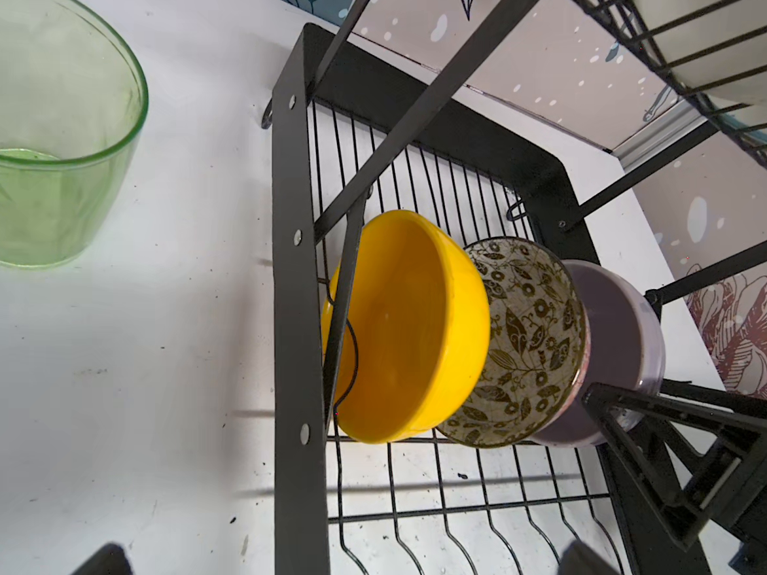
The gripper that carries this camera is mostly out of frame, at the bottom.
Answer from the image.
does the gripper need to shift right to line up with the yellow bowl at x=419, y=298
yes
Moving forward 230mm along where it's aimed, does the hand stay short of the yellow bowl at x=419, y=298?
no
